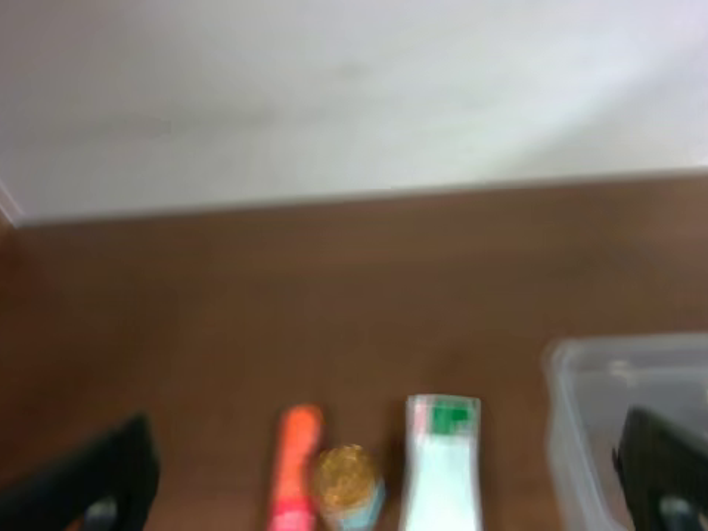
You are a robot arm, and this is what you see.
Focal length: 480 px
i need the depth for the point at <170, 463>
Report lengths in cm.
approximately 40.3 cm
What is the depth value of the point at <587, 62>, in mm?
approximately 540 mm
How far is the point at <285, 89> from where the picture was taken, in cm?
approximately 58.5 cm
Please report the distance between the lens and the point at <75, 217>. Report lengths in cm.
approximately 72.6 cm
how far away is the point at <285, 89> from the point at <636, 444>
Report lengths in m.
approximately 0.574 m
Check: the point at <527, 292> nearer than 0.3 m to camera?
no
